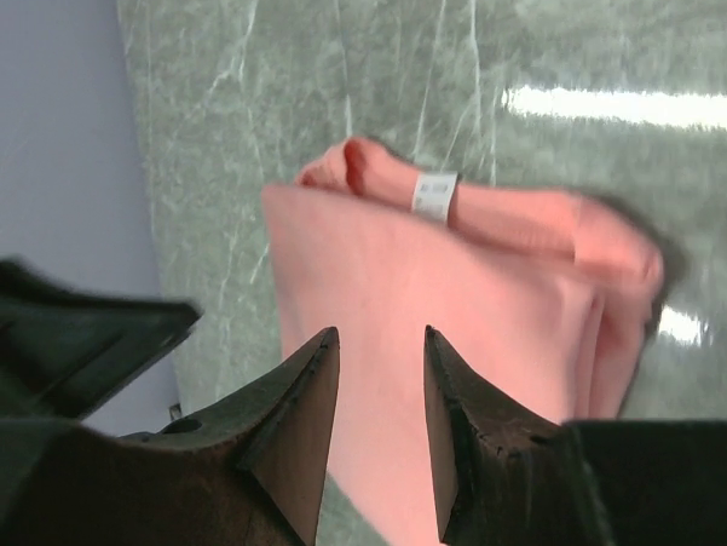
Laterally, the salmon-pink cloth t-shirt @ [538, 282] lies away from the gripper tips by 2.4 inches to the right.
Along the tool axis, the salmon-pink cloth t-shirt sits beyond the tool tip by 1.4 inches.
